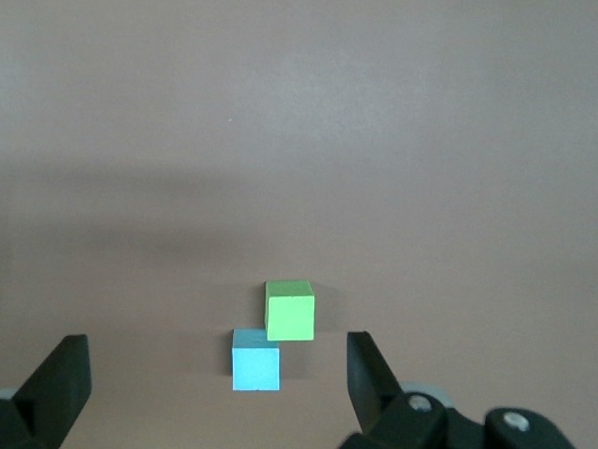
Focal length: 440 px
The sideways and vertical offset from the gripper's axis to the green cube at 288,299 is 6.6 centimeters right and 13.8 centimeters down.
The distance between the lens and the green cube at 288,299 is 55.7 centimeters.
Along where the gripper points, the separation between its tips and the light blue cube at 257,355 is 38.0 centimeters.
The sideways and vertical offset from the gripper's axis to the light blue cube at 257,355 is 2.6 centimeters right and 21.4 centimeters down.
